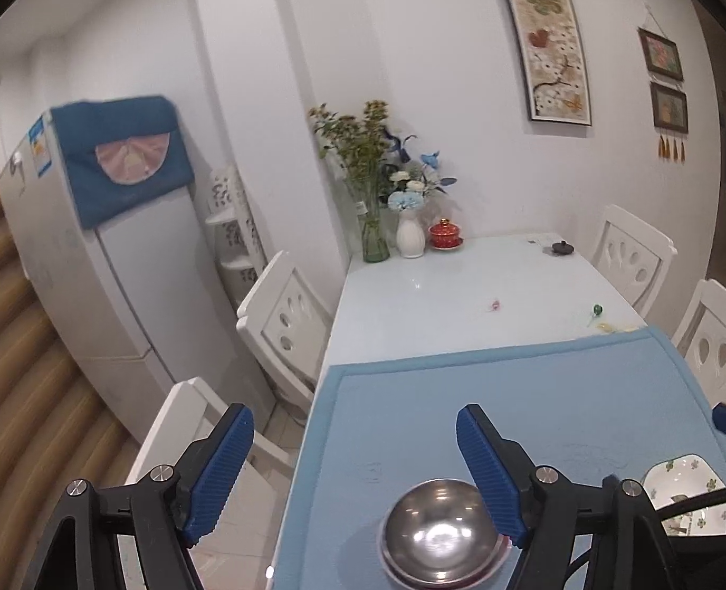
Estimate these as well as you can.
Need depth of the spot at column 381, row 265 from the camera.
approximately 1040 mm
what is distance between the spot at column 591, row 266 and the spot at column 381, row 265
approximately 678 mm
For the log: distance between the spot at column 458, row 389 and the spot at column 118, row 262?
approximately 918 mm
